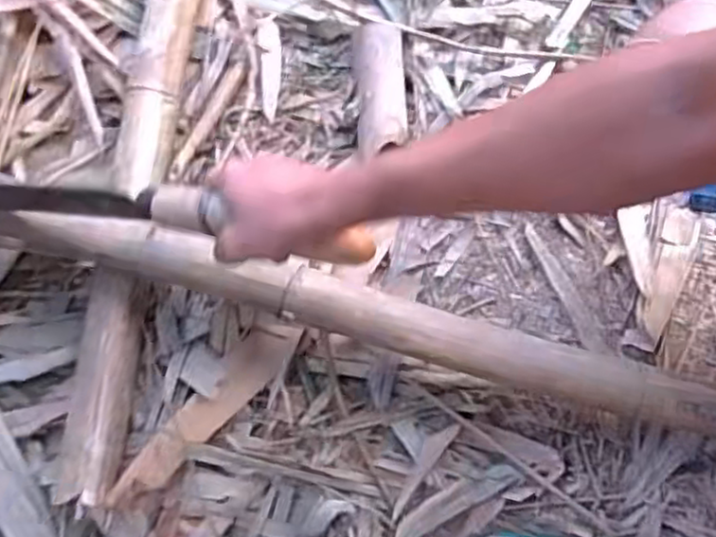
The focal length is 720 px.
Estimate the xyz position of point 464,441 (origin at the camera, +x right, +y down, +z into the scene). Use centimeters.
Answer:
(10.3, 16.3, 68.7)

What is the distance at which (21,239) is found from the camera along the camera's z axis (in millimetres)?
691

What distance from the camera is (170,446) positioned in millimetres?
674

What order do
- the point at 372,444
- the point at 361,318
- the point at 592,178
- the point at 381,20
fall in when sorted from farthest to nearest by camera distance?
1. the point at 381,20
2. the point at 372,444
3. the point at 361,318
4. the point at 592,178

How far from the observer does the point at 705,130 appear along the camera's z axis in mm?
344

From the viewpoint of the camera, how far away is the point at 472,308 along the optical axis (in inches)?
28.61

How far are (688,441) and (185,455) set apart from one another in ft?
1.528

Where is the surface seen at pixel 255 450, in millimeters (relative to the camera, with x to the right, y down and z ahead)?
(-92, 168, 703)

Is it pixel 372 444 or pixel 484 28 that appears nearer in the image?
pixel 372 444

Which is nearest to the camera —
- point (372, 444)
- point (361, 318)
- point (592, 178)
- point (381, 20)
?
point (592, 178)

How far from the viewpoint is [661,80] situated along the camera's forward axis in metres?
0.343

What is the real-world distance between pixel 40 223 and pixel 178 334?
0.518 feet

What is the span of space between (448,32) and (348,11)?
0.118 metres

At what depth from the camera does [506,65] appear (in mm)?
787

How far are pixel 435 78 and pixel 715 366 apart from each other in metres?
0.424

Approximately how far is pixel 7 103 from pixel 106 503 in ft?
1.308

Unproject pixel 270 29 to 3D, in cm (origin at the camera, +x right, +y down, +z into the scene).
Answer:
(-9.4, -26.3, 79.4)

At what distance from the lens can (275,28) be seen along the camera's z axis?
0.800 metres

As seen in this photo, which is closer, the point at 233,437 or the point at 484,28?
the point at 233,437

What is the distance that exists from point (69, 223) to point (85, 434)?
0.601 feet

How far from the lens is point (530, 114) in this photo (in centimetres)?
38.6

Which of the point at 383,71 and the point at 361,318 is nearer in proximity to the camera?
the point at 361,318

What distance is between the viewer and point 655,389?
62.3 centimetres
